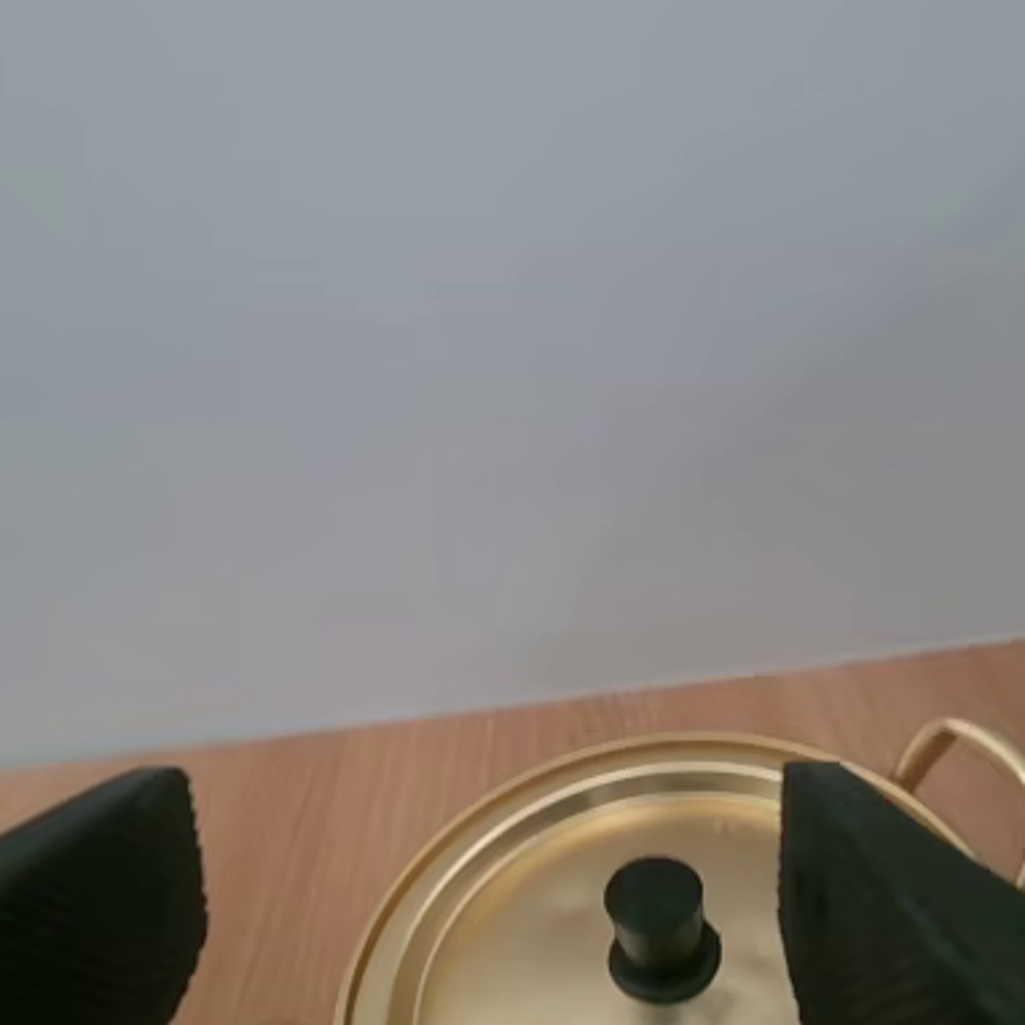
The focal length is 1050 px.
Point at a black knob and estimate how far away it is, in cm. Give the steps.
Pixel: (664, 961)
Edges: (657, 856), (668, 1001)
Size in pixels = sqrt((668 - 657)^2 + (1001 - 856)^2) = 145 px
Actual size: about 3.2 cm
Depth = focal length * actual size / size in pixels = 1050 * 3.2 / 145 = 23.2 cm
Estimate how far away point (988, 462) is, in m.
0.411
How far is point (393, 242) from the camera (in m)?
0.345
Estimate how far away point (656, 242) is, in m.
0.353
